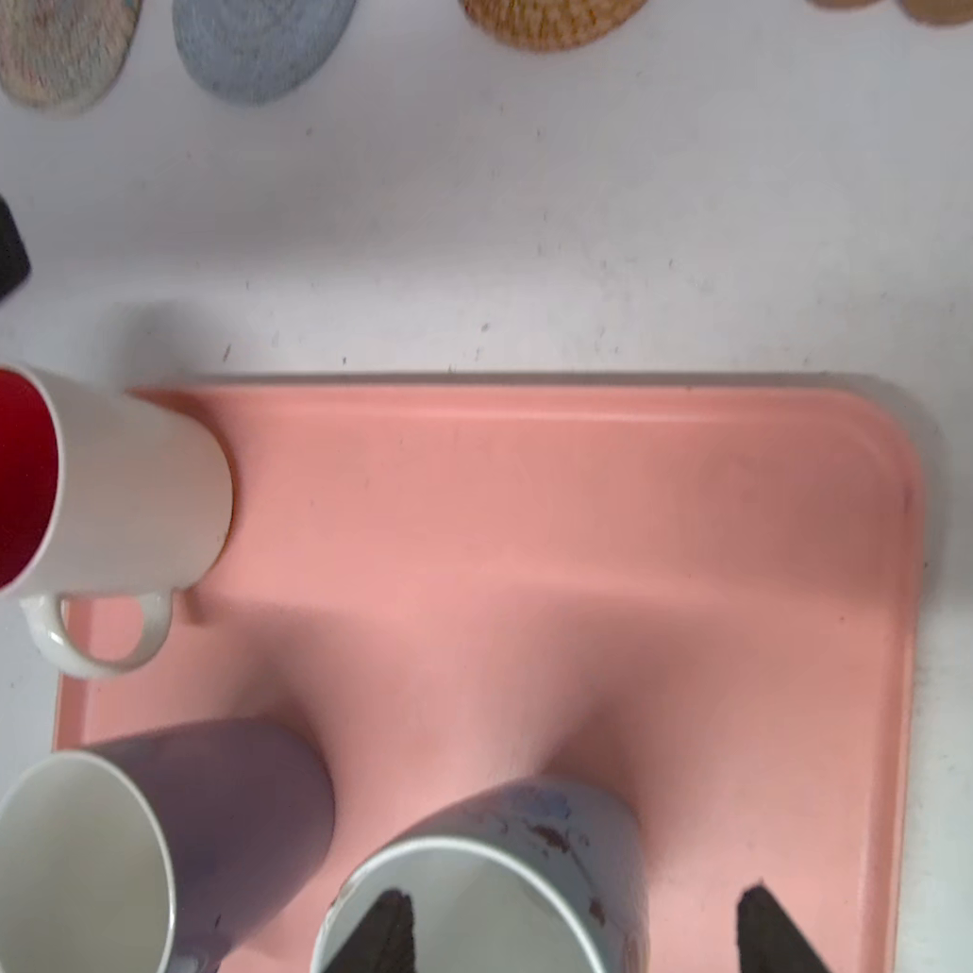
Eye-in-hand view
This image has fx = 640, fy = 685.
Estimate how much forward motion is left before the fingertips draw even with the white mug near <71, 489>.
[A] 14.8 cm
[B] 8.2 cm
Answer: [A]
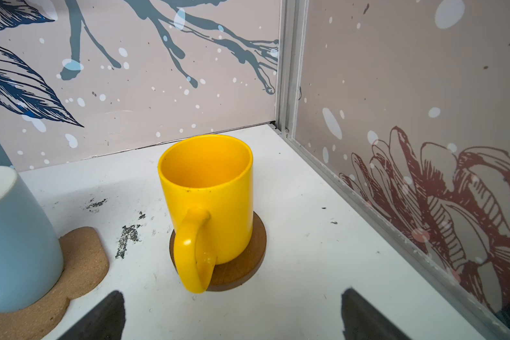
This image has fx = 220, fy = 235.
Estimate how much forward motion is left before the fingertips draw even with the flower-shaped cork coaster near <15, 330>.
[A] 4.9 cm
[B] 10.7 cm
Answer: [A]
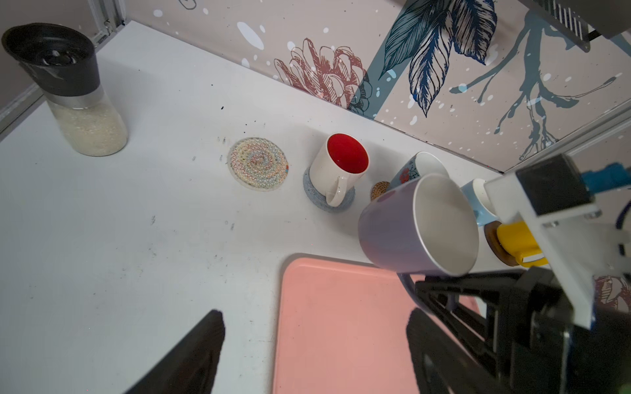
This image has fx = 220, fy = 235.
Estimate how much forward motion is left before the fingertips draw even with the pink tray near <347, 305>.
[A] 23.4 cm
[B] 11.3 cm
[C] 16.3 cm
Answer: [C]
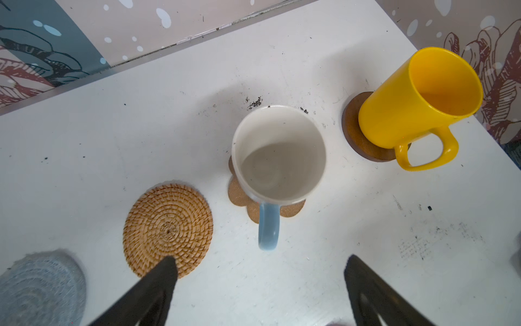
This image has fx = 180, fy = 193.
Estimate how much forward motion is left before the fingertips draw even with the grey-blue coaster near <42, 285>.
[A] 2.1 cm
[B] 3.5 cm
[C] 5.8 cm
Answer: [C]
